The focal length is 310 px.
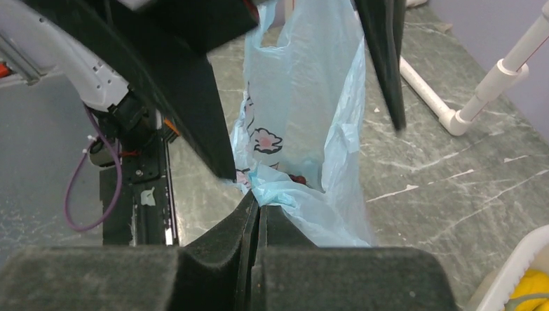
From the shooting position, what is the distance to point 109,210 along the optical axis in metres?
0.537

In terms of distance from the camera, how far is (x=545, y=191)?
527 mm

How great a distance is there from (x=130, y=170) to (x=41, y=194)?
0.565 feet

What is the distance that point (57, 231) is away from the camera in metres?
0.531

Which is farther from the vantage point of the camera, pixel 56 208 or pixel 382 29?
pixel 56 208

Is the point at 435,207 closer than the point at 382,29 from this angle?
No

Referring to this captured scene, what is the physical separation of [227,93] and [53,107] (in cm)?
39.7

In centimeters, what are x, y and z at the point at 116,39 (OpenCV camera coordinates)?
(-6.5, -4.7, 12.4)

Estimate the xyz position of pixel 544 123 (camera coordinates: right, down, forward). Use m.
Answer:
(0.511, -0.061, 0.572)

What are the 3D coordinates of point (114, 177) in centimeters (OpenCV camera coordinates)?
(-30.6, 4.3, 57.6)

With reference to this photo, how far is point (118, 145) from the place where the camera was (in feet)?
1.944

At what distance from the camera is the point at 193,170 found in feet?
1.915

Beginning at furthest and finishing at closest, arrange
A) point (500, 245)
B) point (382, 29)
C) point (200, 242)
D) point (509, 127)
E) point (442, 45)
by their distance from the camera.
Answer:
point (442, 45) → point (509, 127) → point (500, 245) → point (382, 29) → point (200, 242)

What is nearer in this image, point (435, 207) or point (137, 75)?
point (137, 75)

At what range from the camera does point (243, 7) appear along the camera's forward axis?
0.156 metres

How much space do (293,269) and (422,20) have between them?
2.935 feet

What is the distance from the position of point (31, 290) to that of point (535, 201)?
2.243 ft

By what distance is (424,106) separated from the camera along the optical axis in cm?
63.2

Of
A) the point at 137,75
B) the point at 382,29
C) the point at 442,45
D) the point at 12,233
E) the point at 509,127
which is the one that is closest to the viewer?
the point at 382,29

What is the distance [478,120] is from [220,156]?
63.3 centimetres

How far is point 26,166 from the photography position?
604 mm

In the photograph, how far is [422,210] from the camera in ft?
1.709

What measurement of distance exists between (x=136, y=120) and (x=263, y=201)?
1.562 feet
